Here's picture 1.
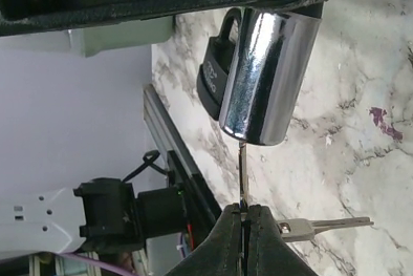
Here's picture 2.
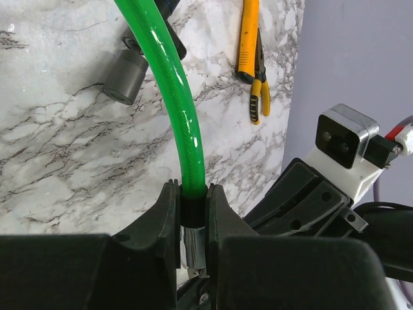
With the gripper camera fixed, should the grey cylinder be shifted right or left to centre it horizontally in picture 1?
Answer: left
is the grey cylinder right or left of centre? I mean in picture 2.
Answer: left
